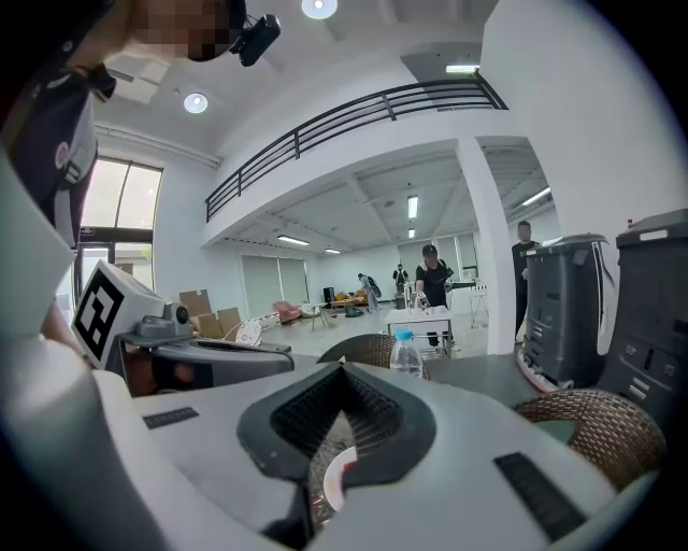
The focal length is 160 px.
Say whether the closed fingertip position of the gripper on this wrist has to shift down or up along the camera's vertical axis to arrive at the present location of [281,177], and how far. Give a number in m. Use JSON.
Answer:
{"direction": "up", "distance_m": 1.522}

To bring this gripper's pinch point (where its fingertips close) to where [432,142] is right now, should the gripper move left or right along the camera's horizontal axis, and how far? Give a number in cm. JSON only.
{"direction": "right", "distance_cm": 93.7}

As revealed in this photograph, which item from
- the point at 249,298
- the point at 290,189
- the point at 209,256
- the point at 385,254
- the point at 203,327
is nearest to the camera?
the point at 290,189

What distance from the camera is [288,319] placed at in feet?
16.633

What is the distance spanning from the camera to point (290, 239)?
380.8 centimetres

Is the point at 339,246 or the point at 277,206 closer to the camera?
the point at 277,206

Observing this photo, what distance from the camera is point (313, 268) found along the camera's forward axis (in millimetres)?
6010

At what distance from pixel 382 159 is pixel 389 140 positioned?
0.235m

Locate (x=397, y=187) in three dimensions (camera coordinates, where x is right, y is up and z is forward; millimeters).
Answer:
(943, 1709, 2644)

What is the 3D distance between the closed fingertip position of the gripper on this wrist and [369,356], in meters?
0.793

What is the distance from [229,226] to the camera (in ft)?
8.188

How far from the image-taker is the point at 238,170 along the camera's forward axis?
8.325 ft

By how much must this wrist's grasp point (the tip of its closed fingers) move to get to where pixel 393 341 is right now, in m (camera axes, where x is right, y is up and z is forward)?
(0.249, -0.246, 0.657)

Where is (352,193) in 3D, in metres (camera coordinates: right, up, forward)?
(0.115, 1.534, 2.610)

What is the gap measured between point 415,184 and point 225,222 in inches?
140.63

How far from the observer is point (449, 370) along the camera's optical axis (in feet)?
3.993

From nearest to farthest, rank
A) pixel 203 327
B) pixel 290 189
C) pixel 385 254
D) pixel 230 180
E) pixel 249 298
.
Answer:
pixel 290 189 → pixel 203 327 → pixel 230 180 → pixel 249 298 → pixel 385 254

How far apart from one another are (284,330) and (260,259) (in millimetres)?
2259

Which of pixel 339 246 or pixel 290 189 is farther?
pixel 339 246

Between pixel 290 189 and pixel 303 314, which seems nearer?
pixel 290 189

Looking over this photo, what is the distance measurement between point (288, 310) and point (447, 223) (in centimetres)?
584.9

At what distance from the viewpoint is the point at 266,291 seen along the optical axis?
15.448ft

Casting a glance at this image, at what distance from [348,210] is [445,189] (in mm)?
2038

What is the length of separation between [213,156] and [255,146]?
1.604m

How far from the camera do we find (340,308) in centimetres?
590.4

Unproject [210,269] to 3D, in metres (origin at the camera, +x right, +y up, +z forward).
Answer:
(-3.186, 0.283, 3.172)

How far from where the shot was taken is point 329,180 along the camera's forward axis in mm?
1866
